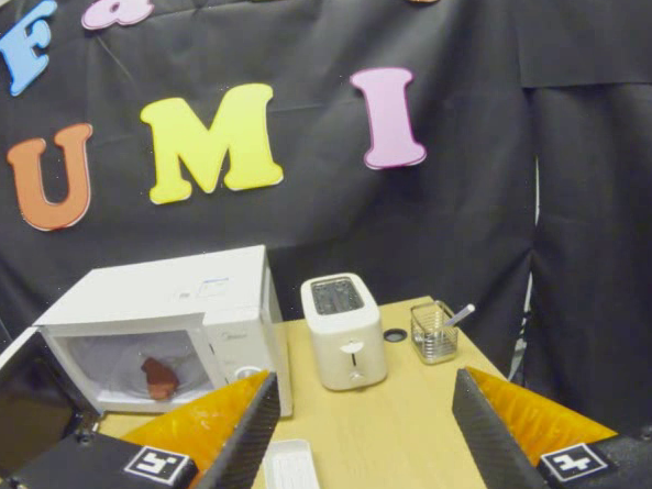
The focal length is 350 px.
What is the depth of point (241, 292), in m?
0.50
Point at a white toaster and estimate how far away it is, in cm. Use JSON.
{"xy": [341, 307], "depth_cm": 61.3}
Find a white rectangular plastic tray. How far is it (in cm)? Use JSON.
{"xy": [291, 480], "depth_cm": 37.3}
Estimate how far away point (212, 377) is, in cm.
48.4
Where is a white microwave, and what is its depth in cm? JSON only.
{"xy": [185, 312], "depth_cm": 44.3}
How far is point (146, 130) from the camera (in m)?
0.78
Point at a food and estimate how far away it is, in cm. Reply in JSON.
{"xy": [159, 376], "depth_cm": 54.7}
